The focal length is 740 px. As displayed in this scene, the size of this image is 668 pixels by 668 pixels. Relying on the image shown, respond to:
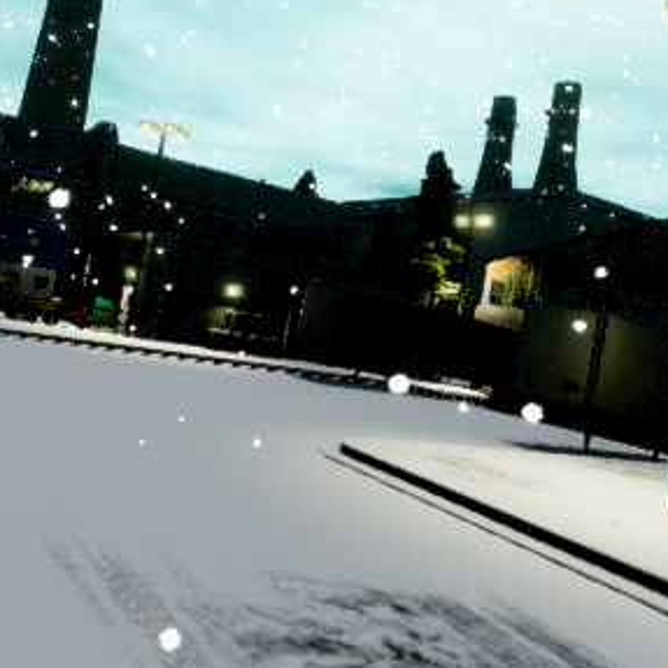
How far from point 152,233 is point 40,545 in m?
27.7

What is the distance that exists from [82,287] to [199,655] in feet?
116

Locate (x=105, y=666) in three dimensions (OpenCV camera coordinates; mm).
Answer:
(-1593, 2236, 5277)

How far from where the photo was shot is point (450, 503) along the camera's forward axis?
491 inches

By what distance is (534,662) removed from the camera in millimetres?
7073

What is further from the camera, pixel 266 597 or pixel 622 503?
pixel 622 503

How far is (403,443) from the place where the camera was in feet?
54.4

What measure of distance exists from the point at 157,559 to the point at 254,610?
1.26 m

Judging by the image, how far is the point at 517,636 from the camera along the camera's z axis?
7.62 m

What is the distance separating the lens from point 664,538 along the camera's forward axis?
40.0ft

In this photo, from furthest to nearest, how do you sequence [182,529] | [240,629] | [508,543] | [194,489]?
[508,543]
[194,489]
[182,529]
[240,629]

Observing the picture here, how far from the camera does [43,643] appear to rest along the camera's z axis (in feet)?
17.7

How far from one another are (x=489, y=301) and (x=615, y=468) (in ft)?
85.9

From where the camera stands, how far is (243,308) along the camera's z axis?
36.8 m

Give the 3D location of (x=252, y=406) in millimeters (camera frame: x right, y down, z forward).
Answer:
(-2296, 1831, 20148)

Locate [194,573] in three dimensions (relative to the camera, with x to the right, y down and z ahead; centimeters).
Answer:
(-138, 223, 733)

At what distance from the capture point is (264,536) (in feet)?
29.5

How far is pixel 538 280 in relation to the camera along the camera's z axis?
138ft

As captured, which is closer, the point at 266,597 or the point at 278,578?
the point at 266,597

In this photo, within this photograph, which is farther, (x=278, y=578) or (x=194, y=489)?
(x=194, y=489)

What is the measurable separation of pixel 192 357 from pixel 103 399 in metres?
14.0

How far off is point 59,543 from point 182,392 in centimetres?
1300

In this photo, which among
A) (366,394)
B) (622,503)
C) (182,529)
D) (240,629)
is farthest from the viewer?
(366,394)
